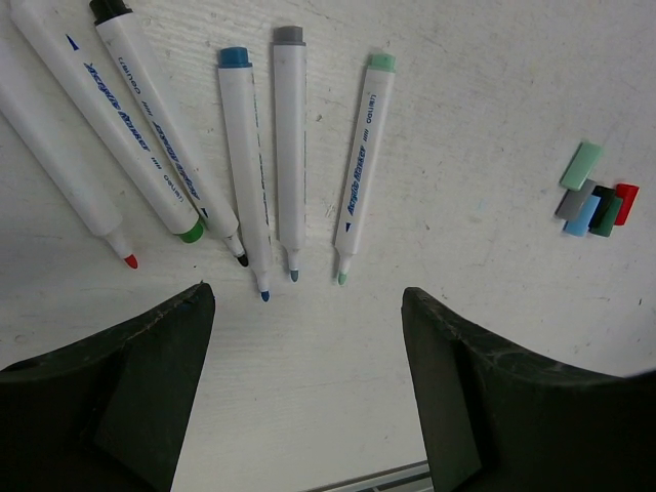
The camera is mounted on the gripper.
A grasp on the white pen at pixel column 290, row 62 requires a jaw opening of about 0.012 m.
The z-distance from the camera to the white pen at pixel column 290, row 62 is 0.155 m.
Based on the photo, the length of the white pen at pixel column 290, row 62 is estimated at 0.106 m.
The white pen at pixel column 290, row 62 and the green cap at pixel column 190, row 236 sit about 0.080 m from each other.
